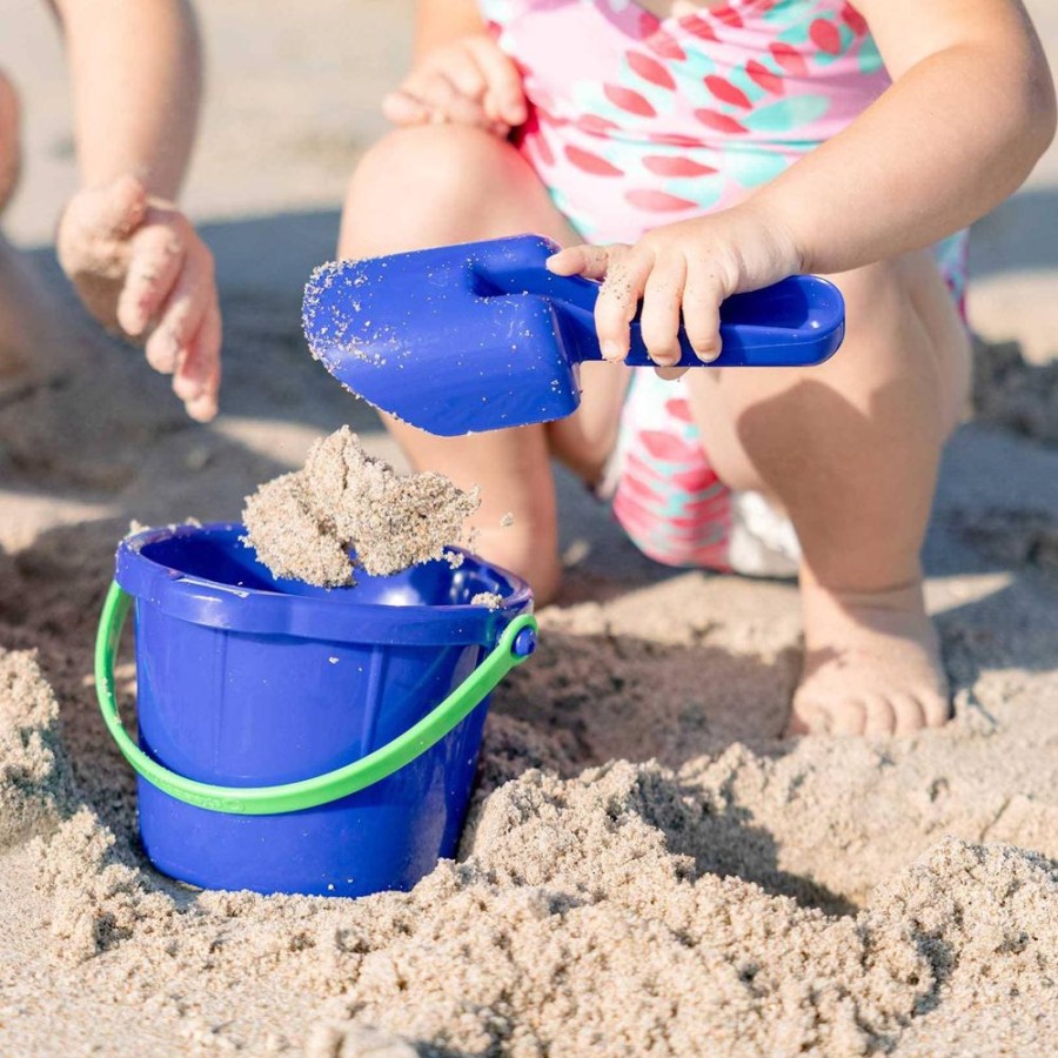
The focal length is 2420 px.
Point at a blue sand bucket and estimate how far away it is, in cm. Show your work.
Location: (305, 711)
Edges: (100, 694), (481, 725)
Span in the image = √((481 − 100)² + (725 − 694)²) = 382 px
Real span ≈ 15.0 cm
Distance from the camera = focal length × real span ÷ span in the image = 2420 × 15.0 ÷ 382 = 95.0 cm
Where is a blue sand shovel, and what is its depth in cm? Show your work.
Location: (514, 334)
Edges: (307, 334), (843, 329)
Span in the image = √((843 − 307)² + (334 − 329)²) = 536 px
Real span ≈ 21.3 cm
Distance from the camera = focal length × real span ÷ span in the image = 2420 × 21.3 ÷ 536 = 96.2 cm
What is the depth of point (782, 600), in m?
1.30
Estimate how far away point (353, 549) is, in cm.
98.1
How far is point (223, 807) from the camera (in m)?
0.95
